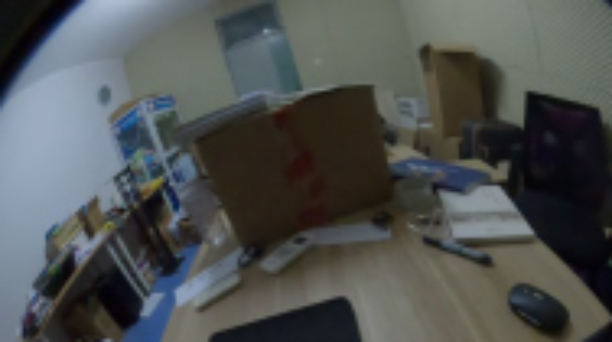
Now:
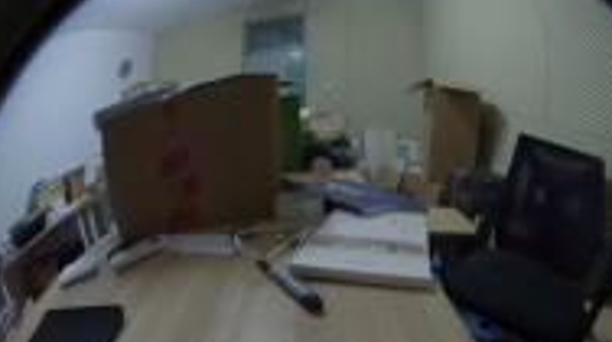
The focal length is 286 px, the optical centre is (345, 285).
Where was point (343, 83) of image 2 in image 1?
[331, 55]
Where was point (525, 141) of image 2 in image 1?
[533, 98]
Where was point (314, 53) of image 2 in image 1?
[295, 35]
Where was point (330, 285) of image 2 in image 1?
[482, 246]
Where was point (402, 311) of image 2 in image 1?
[528, 255]
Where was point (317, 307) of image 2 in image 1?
[488, 262]
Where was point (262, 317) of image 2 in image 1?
[461, 275]
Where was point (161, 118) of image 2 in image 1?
[275, 130]
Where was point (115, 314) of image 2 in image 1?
[341, 305]
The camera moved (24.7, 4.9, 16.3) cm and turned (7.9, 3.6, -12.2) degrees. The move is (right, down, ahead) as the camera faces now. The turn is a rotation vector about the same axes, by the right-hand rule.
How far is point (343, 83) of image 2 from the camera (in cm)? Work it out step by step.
In image 1: (331, 55)
Lens distortion: too large to triangulate
Depth ≈ 291.0 cm
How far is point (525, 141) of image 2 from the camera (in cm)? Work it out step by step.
In image 1: (533, 98)
Lens distortion: too large to triangulate
Depth ≈ 92.9 cm
